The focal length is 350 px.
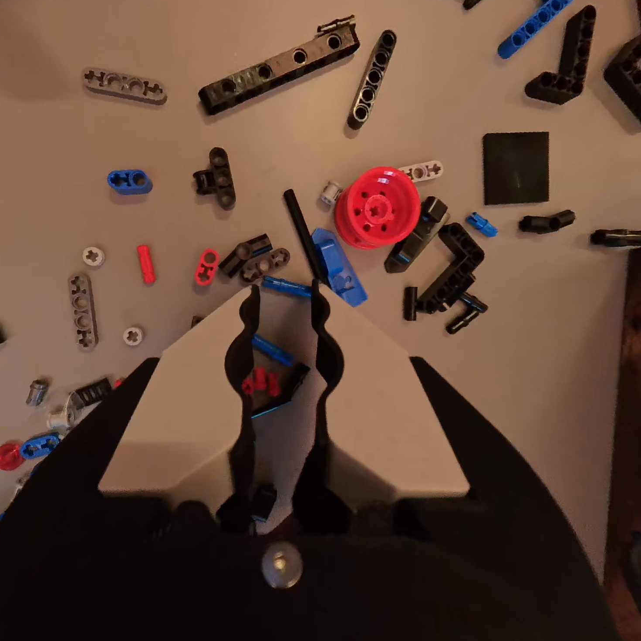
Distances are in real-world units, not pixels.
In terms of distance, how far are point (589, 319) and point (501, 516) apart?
6.89 inches

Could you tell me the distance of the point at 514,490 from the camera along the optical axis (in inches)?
2.64

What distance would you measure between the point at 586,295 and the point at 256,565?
21.1cm

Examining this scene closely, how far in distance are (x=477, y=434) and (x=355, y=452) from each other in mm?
27

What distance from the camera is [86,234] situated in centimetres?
13.5

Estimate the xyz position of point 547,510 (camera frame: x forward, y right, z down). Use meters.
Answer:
(0.065, 0.038, 0.033)

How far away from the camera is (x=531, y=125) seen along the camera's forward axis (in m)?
0.18

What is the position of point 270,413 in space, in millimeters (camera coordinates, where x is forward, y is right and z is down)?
(160, -25, 43)

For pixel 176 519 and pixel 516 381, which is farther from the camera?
pixel 516 381

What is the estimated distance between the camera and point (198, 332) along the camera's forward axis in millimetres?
100

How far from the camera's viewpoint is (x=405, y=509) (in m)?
0.06

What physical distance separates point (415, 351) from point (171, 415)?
128 millimetres

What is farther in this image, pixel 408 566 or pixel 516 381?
pixel 516 381

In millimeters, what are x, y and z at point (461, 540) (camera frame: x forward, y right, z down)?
(58, 22, 35)

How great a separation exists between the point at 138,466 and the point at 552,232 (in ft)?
0.68

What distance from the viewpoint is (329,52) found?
14.5 cm

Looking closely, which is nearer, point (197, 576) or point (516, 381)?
point (197, 576)

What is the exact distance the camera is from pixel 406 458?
0.231 feet

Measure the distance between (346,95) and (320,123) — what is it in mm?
17

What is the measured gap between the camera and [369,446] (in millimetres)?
72

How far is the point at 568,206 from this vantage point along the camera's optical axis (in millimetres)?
188
